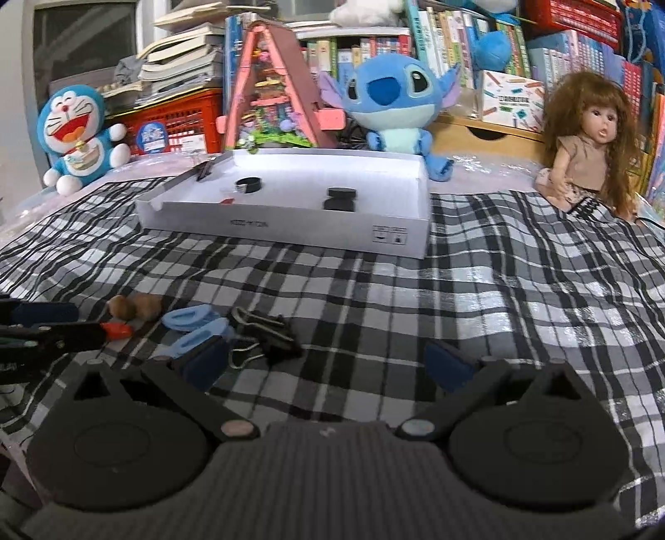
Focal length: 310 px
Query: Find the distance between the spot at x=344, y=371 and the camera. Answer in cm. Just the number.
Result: 16.0
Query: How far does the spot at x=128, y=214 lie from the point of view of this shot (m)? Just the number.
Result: 0.333
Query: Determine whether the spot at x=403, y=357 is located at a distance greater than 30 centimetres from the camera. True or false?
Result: false
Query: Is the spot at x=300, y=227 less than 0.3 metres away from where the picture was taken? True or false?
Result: true
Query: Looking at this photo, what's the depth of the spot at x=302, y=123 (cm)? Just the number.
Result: 42.8
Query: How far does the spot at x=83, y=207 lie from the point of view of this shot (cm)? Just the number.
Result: 39.0
